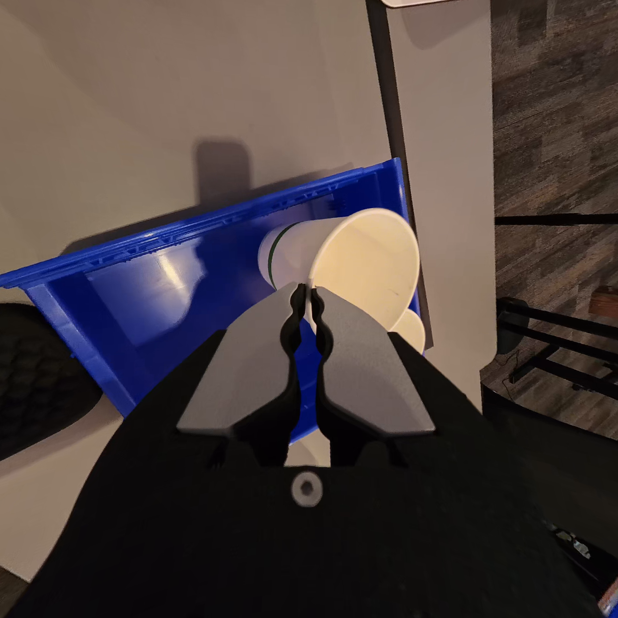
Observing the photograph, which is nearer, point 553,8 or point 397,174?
point 397,174

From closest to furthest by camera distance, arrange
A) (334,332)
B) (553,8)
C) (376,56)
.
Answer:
(334,332) < (376,56) < (553,8)

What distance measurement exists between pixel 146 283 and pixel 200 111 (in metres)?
0.166

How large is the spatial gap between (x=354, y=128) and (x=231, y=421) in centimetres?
33.2

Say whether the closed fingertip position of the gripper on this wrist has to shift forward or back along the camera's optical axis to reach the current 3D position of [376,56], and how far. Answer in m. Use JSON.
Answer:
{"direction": "forward", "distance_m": 0.137}

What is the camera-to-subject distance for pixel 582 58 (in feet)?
4.514

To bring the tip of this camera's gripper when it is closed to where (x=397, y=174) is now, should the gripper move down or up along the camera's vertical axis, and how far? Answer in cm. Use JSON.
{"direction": "up", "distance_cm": 10.1}

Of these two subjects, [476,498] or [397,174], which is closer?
[476,498]

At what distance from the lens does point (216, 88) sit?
23.3 cm

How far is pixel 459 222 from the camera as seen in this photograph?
392 mm

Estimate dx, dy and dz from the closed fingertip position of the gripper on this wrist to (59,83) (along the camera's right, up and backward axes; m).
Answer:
(-0.188, 0.160, -0.053)

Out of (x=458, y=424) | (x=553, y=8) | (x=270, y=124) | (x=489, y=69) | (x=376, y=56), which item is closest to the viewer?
(x=458, y=424)

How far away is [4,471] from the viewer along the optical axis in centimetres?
25.0

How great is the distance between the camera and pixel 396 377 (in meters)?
0.077

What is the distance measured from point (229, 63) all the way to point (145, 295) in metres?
0.226

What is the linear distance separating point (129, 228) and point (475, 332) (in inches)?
21.55

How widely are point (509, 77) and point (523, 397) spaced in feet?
7.198

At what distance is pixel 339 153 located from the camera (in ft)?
0.959

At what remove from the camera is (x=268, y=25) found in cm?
23.5

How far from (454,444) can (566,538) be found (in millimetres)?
5235

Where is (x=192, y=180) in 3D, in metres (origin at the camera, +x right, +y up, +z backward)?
(-0.110, 0.122, -0.246)

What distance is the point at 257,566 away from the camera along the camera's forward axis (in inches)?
1.56

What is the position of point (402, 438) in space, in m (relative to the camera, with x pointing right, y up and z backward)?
(0.022, -0.031, -0.062)

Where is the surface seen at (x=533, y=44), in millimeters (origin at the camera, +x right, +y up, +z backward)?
(1061, 1250, -1226)

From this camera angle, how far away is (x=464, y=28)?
30.9 centimetres

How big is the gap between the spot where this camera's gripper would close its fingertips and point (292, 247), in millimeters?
42

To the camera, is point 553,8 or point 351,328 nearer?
point 351,328
